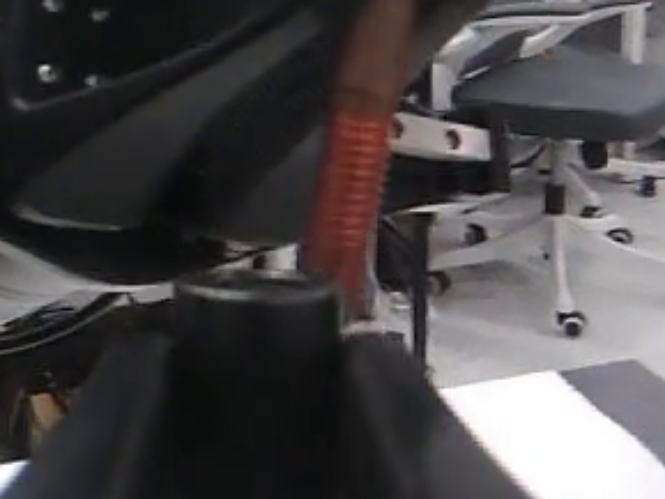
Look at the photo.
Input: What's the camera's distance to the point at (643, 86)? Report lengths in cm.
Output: 276.7 centimetres.
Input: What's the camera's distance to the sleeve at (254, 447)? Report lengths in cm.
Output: 11.2 centimetres.
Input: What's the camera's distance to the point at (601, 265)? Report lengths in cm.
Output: 301.6 centimetres.
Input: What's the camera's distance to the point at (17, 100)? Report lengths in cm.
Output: 18.0 centimetres.
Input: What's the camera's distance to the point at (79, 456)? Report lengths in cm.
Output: 9.2 centimetres.
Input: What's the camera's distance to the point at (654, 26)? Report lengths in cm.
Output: 364.9 centimetres.
